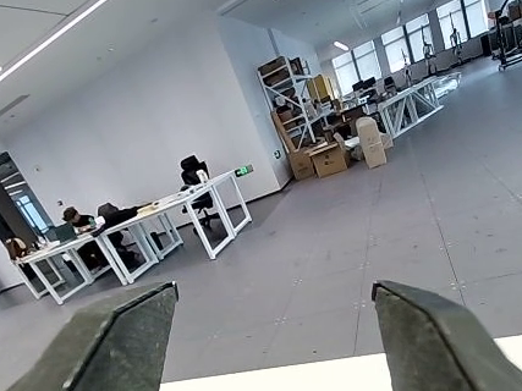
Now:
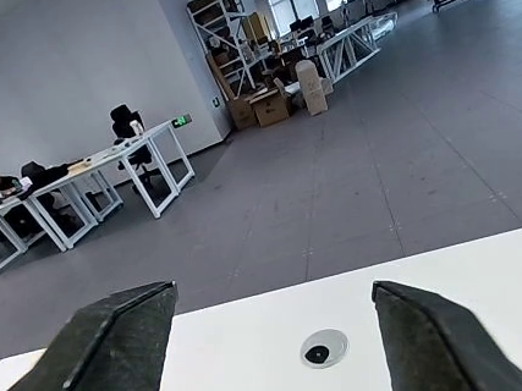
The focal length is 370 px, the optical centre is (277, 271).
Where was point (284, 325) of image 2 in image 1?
out of view
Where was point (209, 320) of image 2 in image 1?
[248, 388]
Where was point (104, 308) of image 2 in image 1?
on the gripper
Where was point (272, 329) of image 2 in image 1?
out of view
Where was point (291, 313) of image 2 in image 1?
out of view
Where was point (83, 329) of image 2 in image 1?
on the gripper
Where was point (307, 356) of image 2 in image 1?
out of view
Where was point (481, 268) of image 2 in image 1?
out of view
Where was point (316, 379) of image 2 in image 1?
out of view
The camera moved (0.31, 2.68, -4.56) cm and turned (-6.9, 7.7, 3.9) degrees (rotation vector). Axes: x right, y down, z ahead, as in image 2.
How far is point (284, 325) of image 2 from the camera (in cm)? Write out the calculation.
In image 1: out of view, so can't triangulate
Estimated depth ≈ 46.7 cm
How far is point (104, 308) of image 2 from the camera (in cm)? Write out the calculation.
In image 1: it moves with the camera, so can't triangulate
Estimated depth ≈ 7.5 cm
